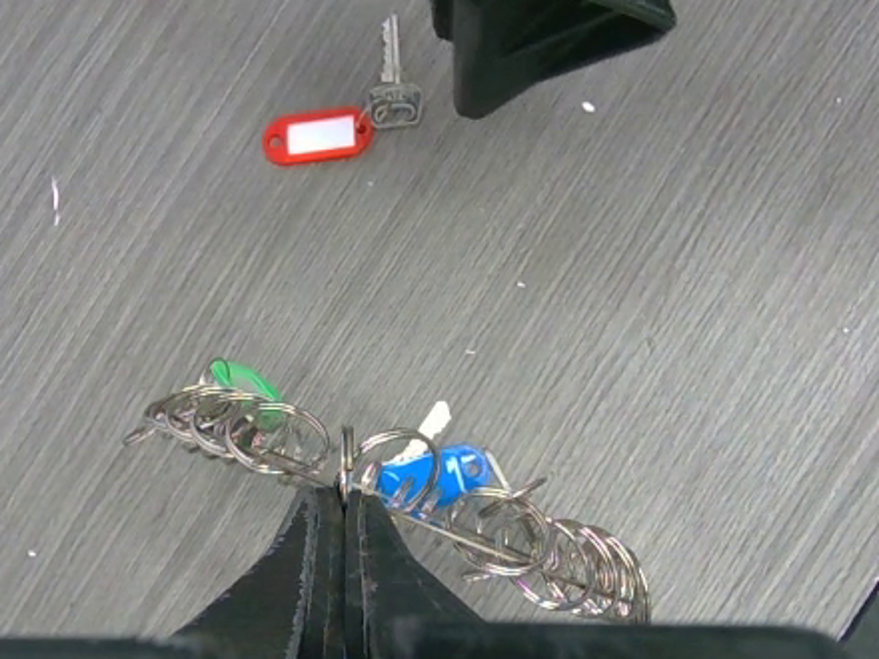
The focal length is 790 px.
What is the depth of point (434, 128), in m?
0.334
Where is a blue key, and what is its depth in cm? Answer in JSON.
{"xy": [466, 466], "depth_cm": 31.4}
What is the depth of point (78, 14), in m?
0.368
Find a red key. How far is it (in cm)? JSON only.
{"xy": [332, 132], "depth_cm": 33.8}
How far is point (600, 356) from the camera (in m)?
0.312
